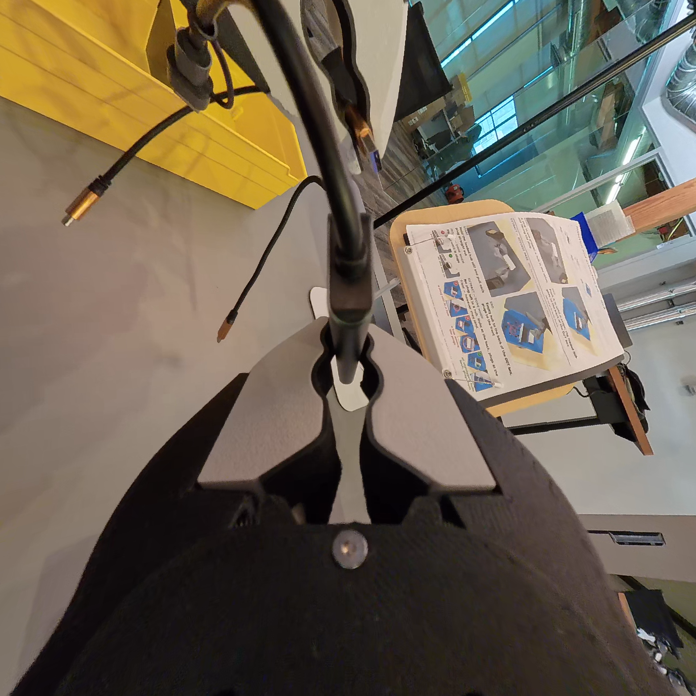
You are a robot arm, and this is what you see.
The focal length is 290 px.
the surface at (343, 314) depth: 2.7 inches
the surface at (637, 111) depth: 123.4 inches
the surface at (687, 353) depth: 129.4 inches
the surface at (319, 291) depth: 20.7 inches
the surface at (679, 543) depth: 164.7 inches
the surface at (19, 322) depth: 8.5 inches
